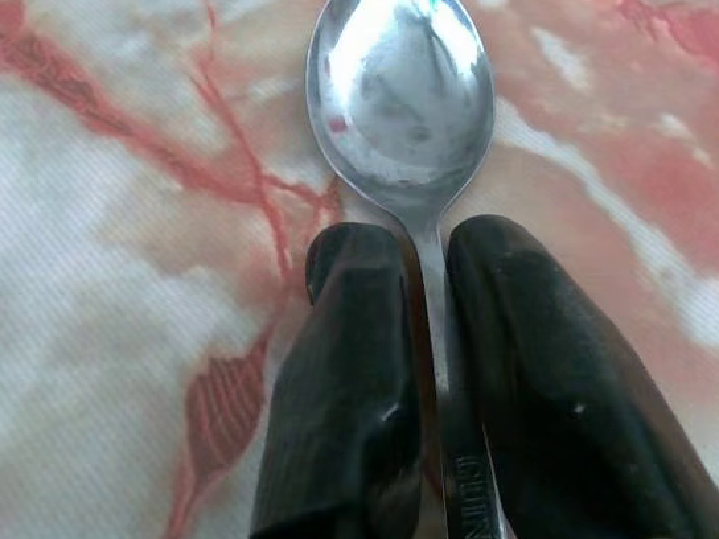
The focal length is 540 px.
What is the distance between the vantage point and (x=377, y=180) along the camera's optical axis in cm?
12.1

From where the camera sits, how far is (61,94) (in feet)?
0.43

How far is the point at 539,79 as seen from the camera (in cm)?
13.3

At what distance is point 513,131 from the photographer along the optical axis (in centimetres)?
12.5

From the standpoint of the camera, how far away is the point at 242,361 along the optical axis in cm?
9.6

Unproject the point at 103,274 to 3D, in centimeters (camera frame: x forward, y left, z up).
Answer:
(10.5, 4.9, -0.1)

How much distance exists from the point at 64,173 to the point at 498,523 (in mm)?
110

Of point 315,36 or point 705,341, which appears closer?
point 705,341

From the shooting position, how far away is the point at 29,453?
0.290 feet

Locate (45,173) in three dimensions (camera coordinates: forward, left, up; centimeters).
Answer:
(11.8, 6.8, 2.1)

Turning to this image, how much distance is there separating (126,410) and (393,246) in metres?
0.06

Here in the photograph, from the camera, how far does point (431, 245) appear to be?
0.377 ft

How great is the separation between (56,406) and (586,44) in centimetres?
14.7

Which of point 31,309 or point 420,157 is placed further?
point 420,157

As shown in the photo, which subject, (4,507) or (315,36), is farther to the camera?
(315,36)

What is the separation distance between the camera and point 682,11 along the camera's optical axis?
148mm

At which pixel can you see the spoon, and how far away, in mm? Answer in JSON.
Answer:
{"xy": [399, 82], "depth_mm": 126}

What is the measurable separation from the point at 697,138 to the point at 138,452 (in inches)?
5.34
